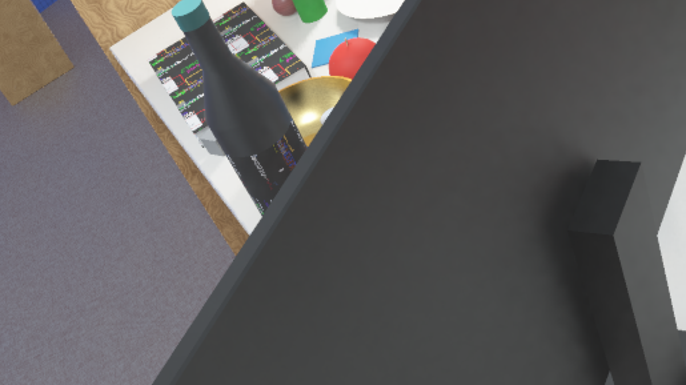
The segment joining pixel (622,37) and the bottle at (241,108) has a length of 0.399 m.
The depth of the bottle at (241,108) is 0.871 m.
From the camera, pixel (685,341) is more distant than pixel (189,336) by 0.476 m.
